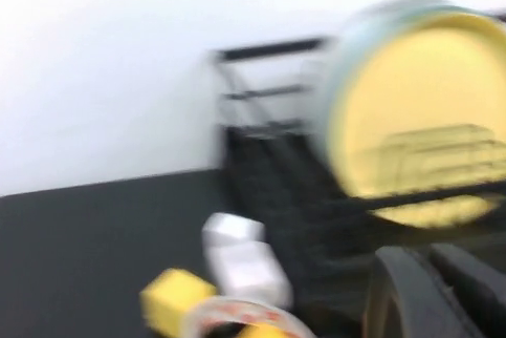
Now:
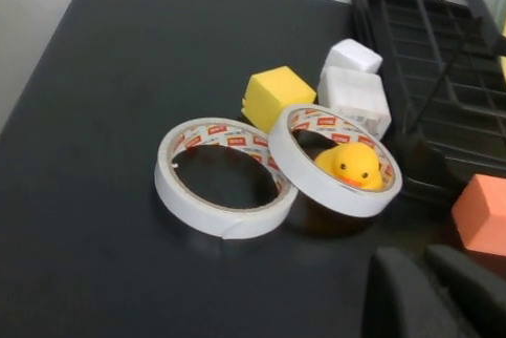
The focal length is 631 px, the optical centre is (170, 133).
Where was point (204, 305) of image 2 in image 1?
out of view
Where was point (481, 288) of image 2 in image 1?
on the gripper
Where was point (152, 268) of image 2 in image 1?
out of view
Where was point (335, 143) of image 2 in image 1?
[246, 323]
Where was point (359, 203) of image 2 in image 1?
out of view
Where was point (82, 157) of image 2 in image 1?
out of view
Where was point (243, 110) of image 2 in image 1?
[154, 325]
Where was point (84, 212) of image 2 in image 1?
out of view
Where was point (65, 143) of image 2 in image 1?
out of view
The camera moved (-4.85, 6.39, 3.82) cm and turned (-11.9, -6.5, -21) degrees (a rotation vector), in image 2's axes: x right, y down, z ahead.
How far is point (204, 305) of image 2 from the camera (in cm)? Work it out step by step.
Match in image 1: out of view, so can't triangulate
Estimated depth ≈ 36.1 cm
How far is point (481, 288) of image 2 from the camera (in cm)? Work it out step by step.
Match in image 1: it moves with the camera, so can't triangulate
Estimated depth ≈ 9.4 cm
